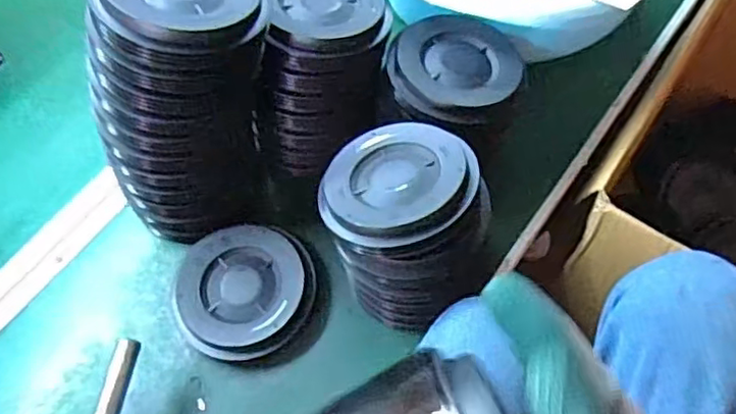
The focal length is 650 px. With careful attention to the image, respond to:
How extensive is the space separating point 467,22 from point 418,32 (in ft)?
0.155

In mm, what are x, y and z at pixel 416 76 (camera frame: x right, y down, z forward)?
(41, -110, 551)

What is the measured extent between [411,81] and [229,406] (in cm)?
31.0

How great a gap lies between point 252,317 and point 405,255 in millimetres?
147

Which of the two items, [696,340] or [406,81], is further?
[406,81]

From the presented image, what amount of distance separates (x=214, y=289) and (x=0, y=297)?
0.203 metres

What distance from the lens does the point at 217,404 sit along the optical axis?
1.790ft

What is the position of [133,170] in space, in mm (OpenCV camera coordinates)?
(-197, -30, 558)

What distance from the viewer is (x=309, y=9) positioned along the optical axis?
557 mm

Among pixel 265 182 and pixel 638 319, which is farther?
pixel 265 182

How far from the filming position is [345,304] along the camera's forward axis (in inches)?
22.99

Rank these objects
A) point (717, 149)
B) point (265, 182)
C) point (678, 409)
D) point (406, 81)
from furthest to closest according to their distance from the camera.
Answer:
point (717, 149)
point (265, 182)
point (406, 81)
point (678, 409)

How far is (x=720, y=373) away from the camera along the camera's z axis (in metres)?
0.394

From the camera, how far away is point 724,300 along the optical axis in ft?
1.365

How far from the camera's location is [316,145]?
619mm

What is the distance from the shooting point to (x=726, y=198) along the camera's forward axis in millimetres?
853

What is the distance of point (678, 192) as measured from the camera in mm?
854

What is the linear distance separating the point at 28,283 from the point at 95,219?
8.1 cm

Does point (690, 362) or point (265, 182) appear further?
point (265, 182)

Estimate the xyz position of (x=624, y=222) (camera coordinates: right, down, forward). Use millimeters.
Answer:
(227, 14, 568)

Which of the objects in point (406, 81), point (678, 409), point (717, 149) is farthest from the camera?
point (717, 149)

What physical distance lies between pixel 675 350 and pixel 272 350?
1.038 feet

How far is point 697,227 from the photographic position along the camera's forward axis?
0.854m
